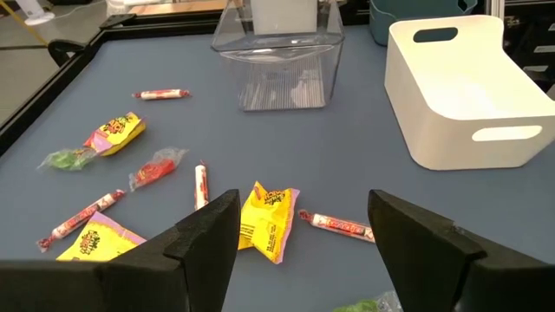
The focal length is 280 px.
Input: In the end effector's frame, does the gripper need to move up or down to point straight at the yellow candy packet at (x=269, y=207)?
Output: Down
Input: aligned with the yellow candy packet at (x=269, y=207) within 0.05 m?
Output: No
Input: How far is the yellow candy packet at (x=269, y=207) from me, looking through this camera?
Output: Roughly 0.270 m
